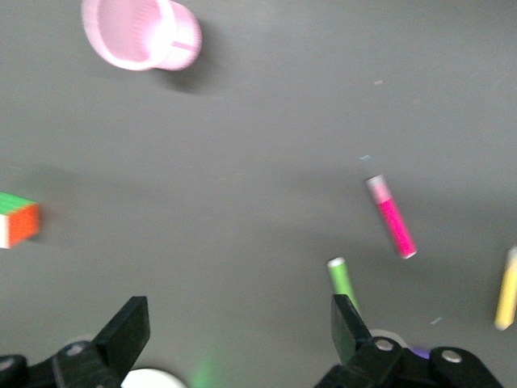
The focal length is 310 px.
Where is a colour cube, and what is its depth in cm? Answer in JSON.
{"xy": [18, 220], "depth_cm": 49.6}
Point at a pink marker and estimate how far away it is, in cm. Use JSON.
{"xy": [391, 217], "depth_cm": 44.0}
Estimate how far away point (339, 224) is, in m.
0.460
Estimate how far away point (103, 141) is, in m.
0.467
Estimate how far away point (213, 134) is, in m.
0.441
